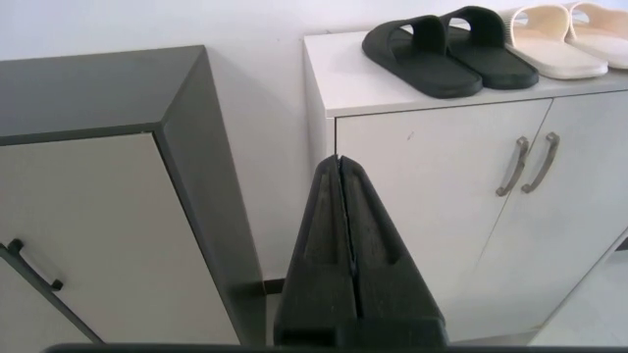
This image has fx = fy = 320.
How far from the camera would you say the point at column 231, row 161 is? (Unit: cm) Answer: Estimated at 62.5 cm.
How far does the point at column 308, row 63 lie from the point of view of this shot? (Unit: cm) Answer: It's 43.7 cm away.
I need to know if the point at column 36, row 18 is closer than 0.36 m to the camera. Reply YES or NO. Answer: NO
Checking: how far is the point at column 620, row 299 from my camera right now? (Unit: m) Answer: About 0.925 m.
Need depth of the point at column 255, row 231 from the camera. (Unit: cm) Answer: 80.5 cm.
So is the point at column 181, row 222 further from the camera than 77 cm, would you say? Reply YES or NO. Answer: NO
